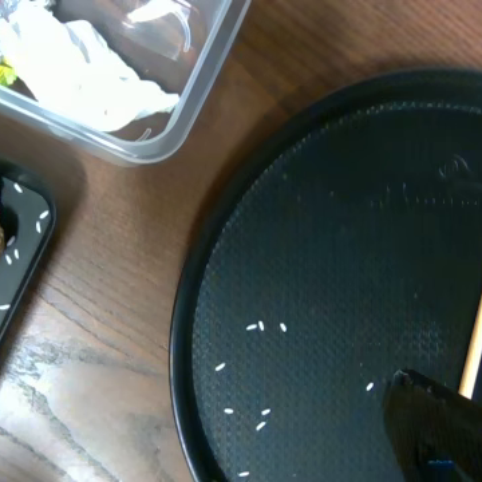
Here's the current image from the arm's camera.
> Which way is the white tissue, left or right of the gripper jaws?
left
> The white tissue - up or down from the gripper's centerline in the wrist image?
up
